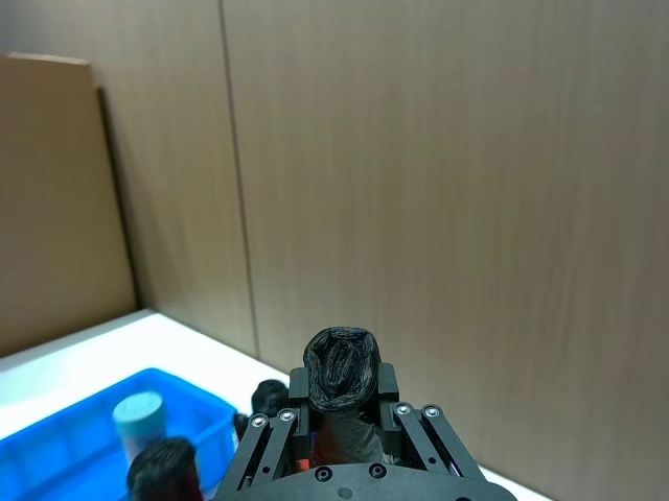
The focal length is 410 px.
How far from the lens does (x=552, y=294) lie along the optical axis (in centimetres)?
36.2

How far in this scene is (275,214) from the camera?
57.5 centimetres

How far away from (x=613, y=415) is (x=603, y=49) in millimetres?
300

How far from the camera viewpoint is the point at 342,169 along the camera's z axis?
18.91 inches

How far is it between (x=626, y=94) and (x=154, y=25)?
2.152 ft

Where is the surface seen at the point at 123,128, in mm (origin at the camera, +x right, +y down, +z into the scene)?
(-406, -238, 794)

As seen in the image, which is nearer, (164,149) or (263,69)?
(263,69)

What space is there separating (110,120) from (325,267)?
0.593 meters

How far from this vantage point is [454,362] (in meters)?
0.445

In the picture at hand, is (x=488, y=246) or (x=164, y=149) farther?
(x=164, y=149)

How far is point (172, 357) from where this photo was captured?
71.0cm

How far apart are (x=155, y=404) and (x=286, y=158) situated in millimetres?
329

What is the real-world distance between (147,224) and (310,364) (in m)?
0.774

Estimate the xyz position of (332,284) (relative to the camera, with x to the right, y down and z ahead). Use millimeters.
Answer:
(0, 43, 534)

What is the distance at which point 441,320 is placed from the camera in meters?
0.443

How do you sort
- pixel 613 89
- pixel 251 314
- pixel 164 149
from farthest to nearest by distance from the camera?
pixel 164 149 > pixel 251 314 > pixel 613 89

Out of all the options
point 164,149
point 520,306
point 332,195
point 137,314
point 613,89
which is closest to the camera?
point 613,89

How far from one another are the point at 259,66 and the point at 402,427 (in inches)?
19.87

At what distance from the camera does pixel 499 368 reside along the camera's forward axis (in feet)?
1.356

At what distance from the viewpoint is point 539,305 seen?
372mm

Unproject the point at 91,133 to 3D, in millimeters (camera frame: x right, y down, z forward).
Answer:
(-481, -236, 813)

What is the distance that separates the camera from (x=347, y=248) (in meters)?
0.504
